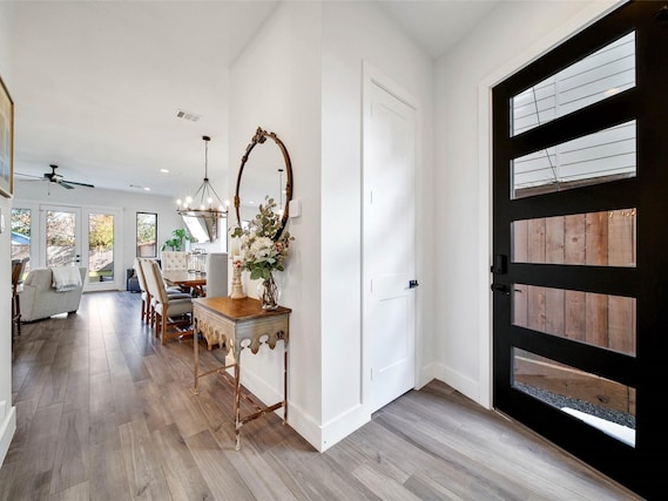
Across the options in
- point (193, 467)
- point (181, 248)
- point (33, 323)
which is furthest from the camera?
point (181, 248)

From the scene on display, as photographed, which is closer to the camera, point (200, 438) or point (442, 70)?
point (200, 438)

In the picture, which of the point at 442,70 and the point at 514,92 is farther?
the point at 442,70

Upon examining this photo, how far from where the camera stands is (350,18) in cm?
180

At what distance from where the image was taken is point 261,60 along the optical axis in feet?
7.19

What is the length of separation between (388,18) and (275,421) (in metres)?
3.02

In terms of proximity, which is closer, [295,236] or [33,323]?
[295,236]

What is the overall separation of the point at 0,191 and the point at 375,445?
2528mm

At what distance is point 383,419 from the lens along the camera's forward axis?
1916 millimetres

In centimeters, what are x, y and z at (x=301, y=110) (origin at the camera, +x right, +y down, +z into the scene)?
(-21, -90, 177)

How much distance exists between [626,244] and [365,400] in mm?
1701

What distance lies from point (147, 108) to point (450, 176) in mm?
3655

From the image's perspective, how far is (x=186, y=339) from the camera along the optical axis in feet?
11.9

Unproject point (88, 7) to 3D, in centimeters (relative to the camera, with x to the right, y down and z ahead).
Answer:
(-179, -177, 199)

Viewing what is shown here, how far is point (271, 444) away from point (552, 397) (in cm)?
176

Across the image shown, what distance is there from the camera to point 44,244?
6.78 m

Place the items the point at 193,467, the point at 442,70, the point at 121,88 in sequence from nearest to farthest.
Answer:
the point at 193,467
the point at 442,70
the point at 121,88

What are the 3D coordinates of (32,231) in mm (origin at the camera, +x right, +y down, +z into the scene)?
(-7380, -456, 6645)

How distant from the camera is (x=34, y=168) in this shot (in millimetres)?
5644

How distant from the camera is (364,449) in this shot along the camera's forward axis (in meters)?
1.62

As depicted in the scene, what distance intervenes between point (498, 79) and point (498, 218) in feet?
3.27

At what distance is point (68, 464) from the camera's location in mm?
1489

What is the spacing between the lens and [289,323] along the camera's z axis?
1.88 meters
